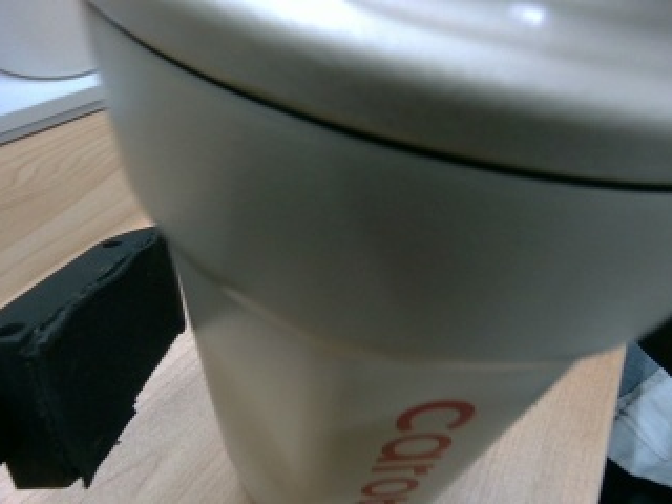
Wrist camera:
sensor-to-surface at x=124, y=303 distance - 71 millimeters.
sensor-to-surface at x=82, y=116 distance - 274 millimeters.
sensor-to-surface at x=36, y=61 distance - 256 millimeters.
